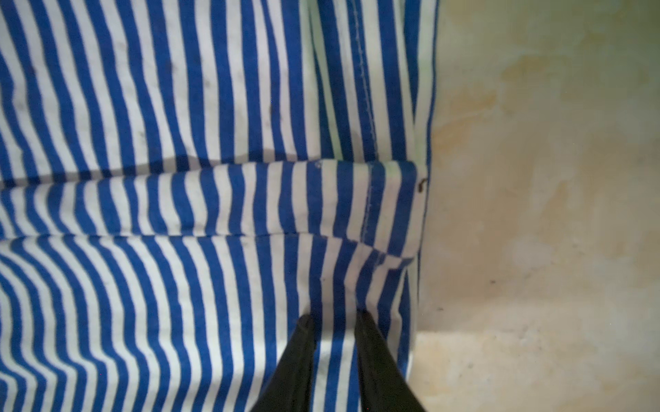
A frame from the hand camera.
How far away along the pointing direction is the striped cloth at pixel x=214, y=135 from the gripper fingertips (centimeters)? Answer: 1.8
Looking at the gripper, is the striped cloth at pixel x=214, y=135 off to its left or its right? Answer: left
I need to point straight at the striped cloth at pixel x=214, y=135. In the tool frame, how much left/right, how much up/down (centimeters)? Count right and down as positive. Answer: -3.9, -7.1
